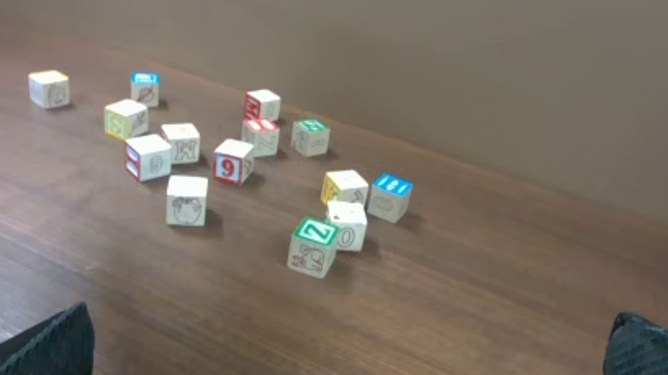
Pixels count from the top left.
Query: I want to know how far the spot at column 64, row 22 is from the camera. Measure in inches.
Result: 31.1 inches
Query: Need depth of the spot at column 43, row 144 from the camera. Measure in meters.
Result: 0.503 meters
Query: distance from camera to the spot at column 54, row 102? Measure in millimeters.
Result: 576 millimeters
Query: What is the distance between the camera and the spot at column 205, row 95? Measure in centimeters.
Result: 67.6 centimeters
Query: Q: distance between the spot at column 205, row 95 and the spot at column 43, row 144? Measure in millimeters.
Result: 219 millimeters
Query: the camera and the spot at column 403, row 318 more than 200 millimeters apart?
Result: yes
